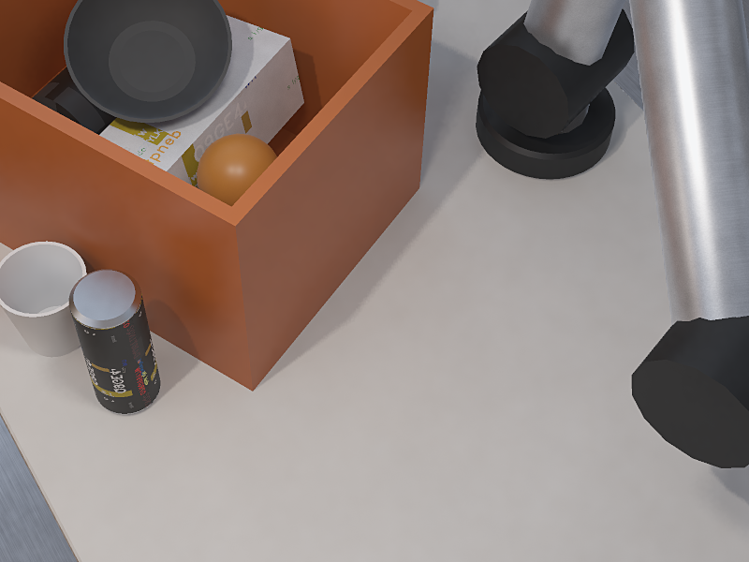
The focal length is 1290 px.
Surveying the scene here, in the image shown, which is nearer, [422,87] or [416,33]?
[416,33]

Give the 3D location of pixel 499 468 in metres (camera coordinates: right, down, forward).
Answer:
(0.099, 0.149, 1.022)

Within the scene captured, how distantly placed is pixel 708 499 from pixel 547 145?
35.3 cm

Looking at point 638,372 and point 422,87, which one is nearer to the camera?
point 638,372

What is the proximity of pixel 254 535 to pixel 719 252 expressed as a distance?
15.97 inches

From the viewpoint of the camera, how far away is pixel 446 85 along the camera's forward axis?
49.74 inches

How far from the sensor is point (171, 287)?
3.295 feet

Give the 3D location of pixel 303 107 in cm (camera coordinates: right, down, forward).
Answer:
(-6.5, -15.9, 117.9)

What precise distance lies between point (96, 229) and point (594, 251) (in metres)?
0.437

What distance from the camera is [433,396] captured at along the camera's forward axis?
1.059 meters

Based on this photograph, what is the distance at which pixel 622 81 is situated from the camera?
2.288 meters

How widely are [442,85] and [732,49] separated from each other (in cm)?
43.5

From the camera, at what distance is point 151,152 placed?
3.286ft

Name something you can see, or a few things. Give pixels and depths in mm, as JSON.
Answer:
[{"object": "ball", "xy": [233, 166], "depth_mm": 982}, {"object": "can", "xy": [115, 340], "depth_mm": 951}]

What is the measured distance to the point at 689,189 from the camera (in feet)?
2.831

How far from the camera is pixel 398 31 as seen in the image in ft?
3.255

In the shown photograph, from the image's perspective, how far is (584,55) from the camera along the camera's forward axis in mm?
1098

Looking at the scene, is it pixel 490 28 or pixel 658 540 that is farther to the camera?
pixel 490 28
